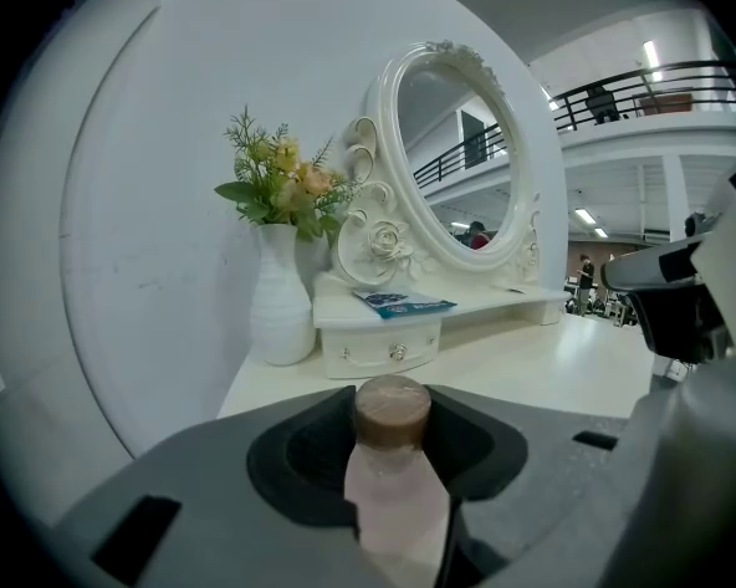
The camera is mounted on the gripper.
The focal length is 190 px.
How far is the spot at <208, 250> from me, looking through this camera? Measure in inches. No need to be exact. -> roughly 11 in
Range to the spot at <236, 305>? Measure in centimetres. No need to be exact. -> roughly 30 cm
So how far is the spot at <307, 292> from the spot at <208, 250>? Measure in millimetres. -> roughly 195 mm
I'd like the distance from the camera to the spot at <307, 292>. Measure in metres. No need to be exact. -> roughly 0.31 m
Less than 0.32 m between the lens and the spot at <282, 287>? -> yes
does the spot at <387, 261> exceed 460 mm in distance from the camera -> no
